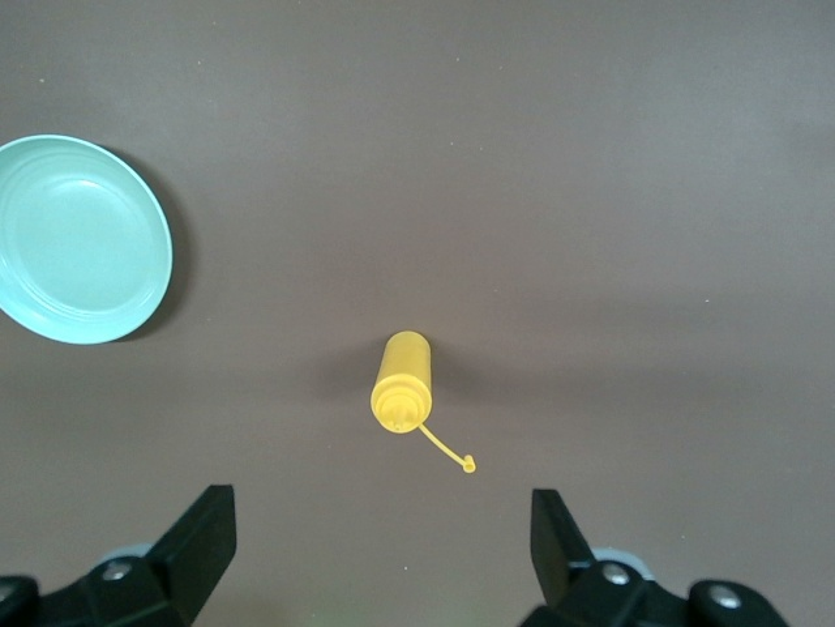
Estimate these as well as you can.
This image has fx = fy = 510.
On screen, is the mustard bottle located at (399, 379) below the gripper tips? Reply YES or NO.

NO.

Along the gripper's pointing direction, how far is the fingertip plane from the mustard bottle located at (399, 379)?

In the pointing direction, the distance still to close between the jaws and the mustard bottle located at (399, 379) is 0.223m.

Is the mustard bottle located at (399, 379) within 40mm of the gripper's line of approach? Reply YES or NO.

YES

